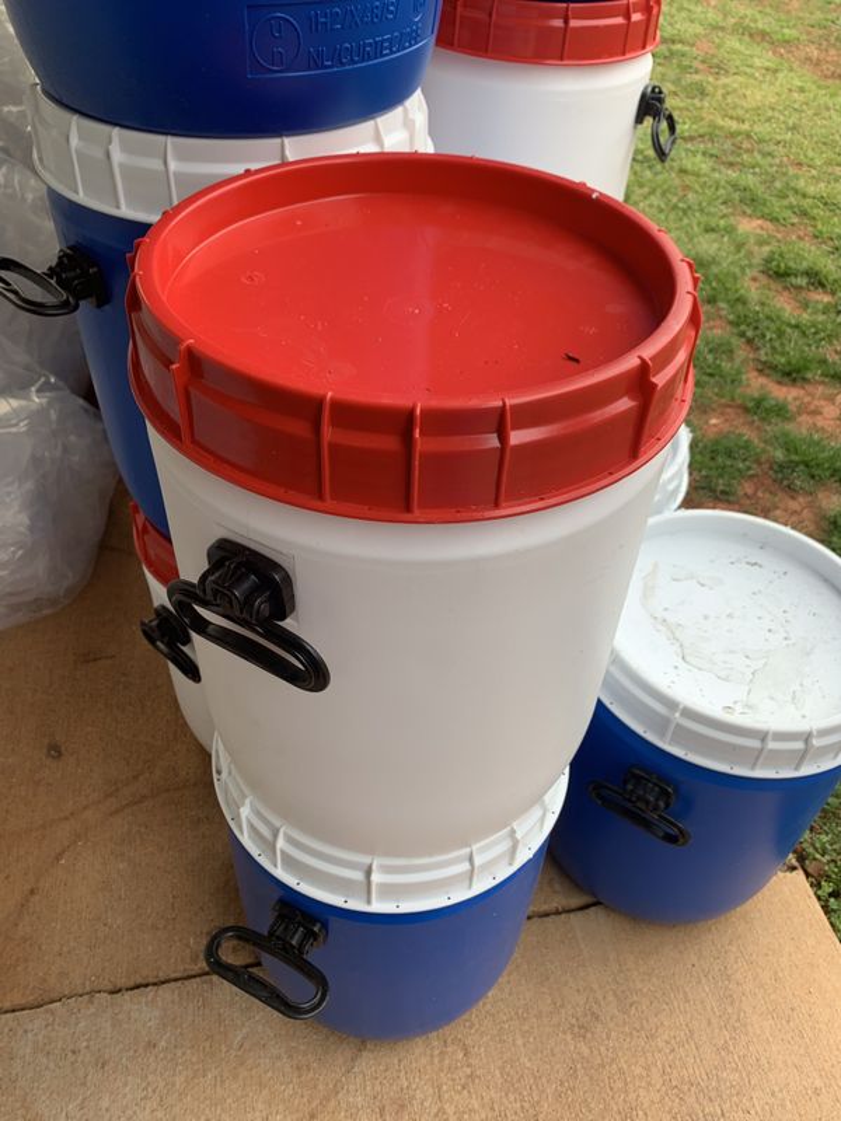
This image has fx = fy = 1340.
Of the red screw-top lid at pixel 414,335 and the blue barrel with white lid at pixel 373,918, which is a longer way from the camera? Tell me briefly. -> The blue barrel with white lid.
distance from the white screw-top lid at pixel 185,160 to the black handle clip at pixel 250,611? In cm, please. Round it. Tell me briefly. -> Close to 47 cm.
depth from camera for the black handle clip at pixel 250,611
In cm, please. Round it. Tell me briefly. -> Looks like 91 cm.
Estimate the camera's range to the white screw-top lid at pixel 185,160. In cm, please. Round it. Tell me briefly. -> Roughly 117 cm from the viewpoint.
camera to the point at 645,276 distance pls
In cm, please. Round it. Tell me briefly. -> 104 cm, roughly.
